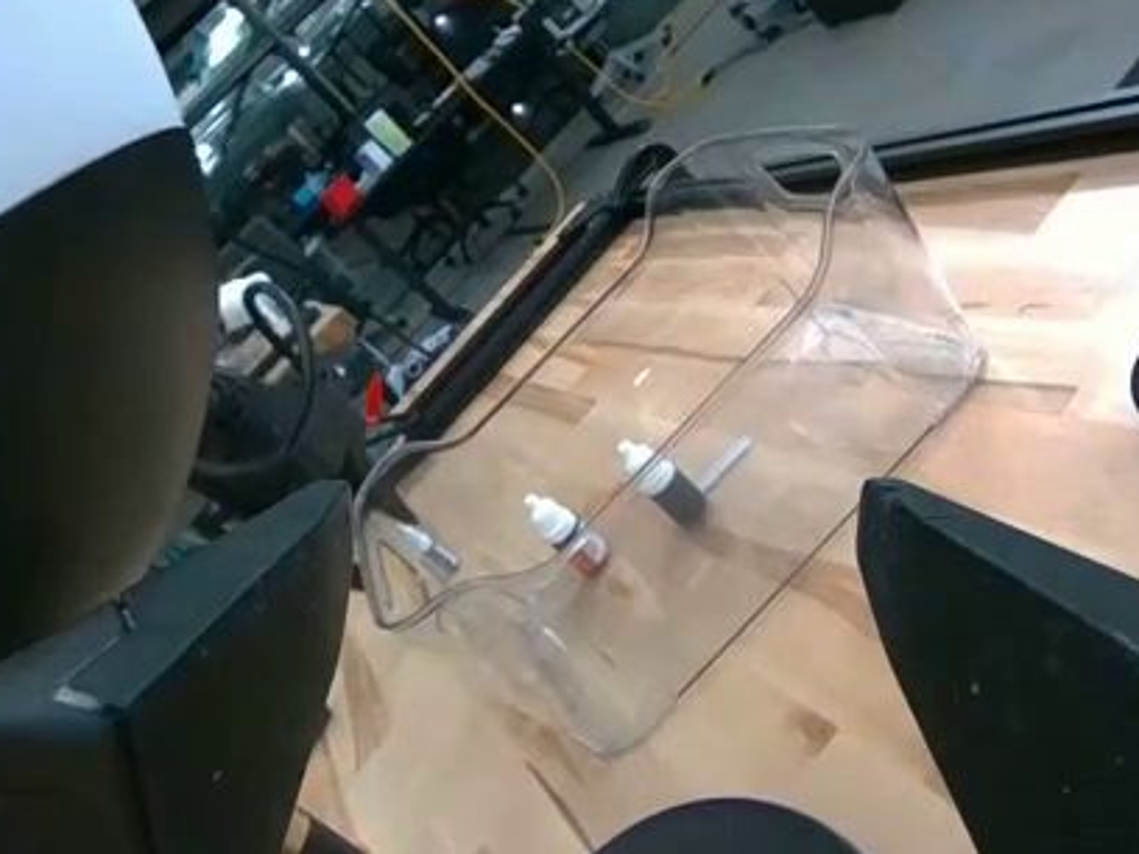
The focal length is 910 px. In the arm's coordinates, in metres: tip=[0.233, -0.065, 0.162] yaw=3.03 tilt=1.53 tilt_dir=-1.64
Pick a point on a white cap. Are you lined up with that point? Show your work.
White cap: at (554, 520)
Going straight down, the gripper lands: below the image
Gap right in the image ≈ -0.133 m
Gap up in the image ≈ 0.287 m
Image right, in the arm's axes = (cos(yaw), sin(yaw)) = (cos(3.03), sin(3.03)) = (-0.994, 0.111)
Image up, in the arm's axes = (-sin(yaw), cos(yaw)) = (-0.111, -0.994)
Move = gap right × image right + gap up × image up = -0.133 × (-0.994, 0.111) + 0.287 × (-0.111, -0.994) = (0.100, -0.300) m
Goal = tip + move = (0.233, -0.065) + (0.100, -0.300) = (0.333, -0.365) m
Length of the move = √(0.100² + (-0.300)²) = 0.316 m
Lined up (within 0.02 m)? 0.316 ≥ 0.02, so no
